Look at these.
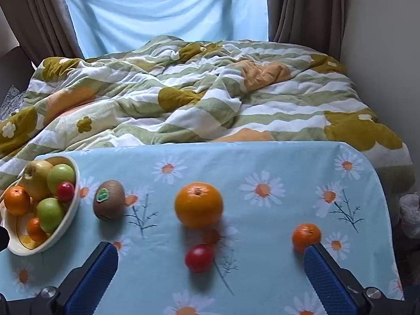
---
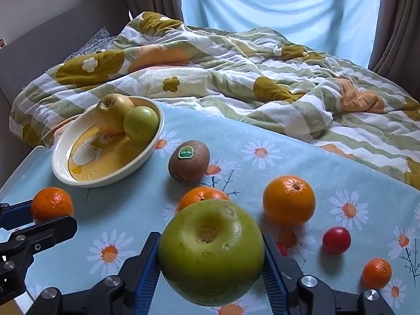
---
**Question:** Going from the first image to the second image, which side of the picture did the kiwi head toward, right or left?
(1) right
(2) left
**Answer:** 1

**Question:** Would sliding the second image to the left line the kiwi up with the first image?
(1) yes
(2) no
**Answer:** 1

